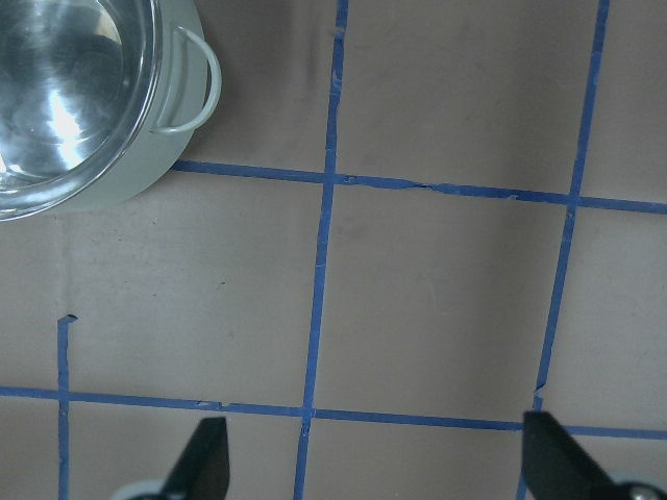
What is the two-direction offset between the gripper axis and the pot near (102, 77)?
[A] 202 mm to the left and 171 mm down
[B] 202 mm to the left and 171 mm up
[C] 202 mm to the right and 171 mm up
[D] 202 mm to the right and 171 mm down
B
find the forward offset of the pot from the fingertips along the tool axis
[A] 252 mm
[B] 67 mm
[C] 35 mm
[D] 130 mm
A
